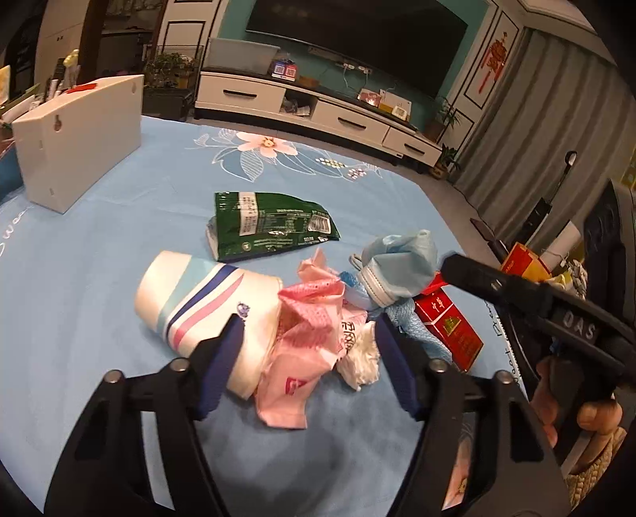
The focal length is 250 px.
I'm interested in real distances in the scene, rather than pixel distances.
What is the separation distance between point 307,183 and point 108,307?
11.33 inches

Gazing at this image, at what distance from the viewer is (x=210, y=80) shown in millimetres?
1206

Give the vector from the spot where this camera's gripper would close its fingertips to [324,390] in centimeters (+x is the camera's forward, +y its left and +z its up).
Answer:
(2.5, -1.2, -6.1)

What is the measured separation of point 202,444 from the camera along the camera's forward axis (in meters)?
0.104

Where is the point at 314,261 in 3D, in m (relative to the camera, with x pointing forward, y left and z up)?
(0.144, -0.004, -0.003)

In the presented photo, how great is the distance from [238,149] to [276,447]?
38.2cm

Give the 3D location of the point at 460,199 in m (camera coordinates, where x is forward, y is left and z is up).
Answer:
(2.057, -1.515, 0.556)

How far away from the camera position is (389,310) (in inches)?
7.32

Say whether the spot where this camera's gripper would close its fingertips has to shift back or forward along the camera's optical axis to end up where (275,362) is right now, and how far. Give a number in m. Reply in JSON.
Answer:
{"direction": "back", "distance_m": 0.024}

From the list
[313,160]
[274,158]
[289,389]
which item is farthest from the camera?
[313,160]

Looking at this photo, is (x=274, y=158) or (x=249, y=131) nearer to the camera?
(x=274, y=158)

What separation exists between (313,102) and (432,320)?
67.96 inches

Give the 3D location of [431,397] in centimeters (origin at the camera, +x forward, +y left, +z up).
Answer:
(6.2, -4.0, -4.6)

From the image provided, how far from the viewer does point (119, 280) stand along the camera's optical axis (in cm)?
15.4

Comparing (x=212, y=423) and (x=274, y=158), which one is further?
(x=274, y=158)

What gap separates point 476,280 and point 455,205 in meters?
2.193

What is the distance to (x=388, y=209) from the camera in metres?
0.366

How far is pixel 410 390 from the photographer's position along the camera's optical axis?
0.222ft

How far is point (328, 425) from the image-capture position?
0.138 m

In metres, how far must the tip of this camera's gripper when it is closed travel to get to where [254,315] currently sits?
0.033

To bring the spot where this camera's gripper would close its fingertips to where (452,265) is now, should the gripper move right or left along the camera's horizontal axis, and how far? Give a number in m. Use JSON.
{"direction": "right", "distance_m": 0.083}

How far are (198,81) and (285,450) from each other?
1851 millimetres

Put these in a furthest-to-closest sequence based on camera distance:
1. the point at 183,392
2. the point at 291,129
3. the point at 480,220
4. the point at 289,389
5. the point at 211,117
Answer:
the point at 480,220 > the point at 291,129 > the point at 211,117 > the point at 289,389 > the point at 183,392

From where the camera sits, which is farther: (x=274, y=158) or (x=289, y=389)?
(x=274, y=158)

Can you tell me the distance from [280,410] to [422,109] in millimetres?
2423

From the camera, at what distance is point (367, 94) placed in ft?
5.465

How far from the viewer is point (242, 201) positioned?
192mm
